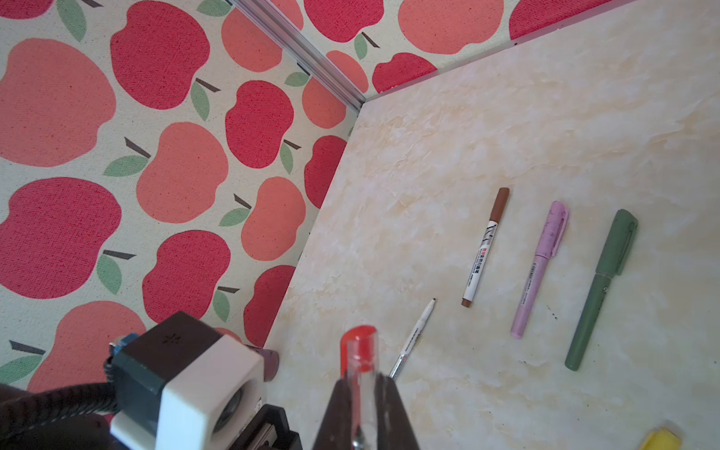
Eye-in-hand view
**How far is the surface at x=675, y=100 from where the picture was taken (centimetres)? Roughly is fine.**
Approx. 28 cm.

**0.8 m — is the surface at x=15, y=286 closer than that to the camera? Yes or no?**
Yes.

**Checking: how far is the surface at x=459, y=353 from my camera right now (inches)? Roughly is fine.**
Approx. 13 in.

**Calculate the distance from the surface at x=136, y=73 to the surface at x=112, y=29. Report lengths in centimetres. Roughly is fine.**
Approx. 7 cm.

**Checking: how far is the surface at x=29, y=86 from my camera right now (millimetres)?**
Approx. 460 mm.

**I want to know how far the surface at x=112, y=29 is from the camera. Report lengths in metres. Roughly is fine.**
Approx. 0.51 m.

